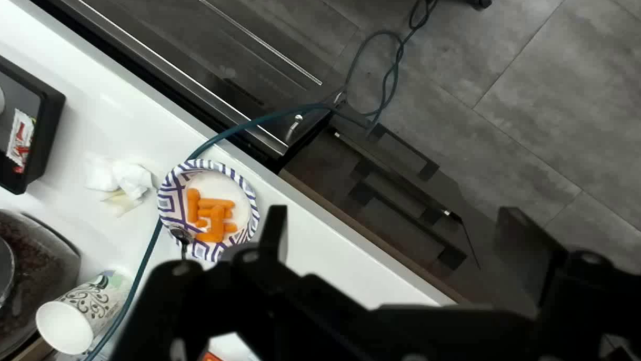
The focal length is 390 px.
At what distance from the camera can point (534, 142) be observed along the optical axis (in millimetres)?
1272

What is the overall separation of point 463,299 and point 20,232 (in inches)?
26.40

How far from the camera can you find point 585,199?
4.267ft

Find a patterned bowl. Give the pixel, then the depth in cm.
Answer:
(171, 199), 54.2 cm

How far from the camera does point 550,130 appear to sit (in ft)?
4.104

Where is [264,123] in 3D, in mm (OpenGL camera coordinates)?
(-84, 85, -576)

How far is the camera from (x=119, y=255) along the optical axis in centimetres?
62.3

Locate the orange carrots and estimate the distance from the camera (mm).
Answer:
(217, 221), 540 mm

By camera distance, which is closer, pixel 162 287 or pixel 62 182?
pixel 162 287

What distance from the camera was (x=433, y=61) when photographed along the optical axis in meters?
1.247

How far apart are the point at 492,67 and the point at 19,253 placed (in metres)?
1.265

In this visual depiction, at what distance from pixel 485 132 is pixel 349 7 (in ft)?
1.983

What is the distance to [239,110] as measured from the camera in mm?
570

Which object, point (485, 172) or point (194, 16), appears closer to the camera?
point (194, 16)

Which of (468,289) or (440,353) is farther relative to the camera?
(468,289)

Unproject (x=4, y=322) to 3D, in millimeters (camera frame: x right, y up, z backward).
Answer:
(-443, -199, -538)

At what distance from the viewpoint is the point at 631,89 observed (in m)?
1.168

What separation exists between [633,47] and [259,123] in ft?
3.881

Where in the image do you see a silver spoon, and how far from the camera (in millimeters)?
(180, 233), 538 millimeters

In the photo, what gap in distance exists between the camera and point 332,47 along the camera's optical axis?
128.6 centimetres
